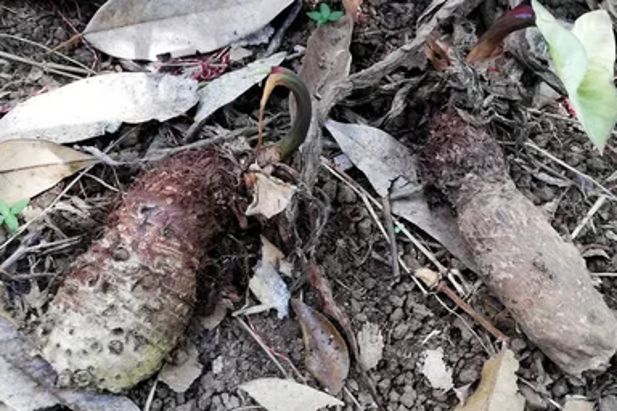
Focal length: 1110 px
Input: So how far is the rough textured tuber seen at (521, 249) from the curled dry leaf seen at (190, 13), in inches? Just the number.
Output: 9.3
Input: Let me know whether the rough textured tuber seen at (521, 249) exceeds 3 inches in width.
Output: No
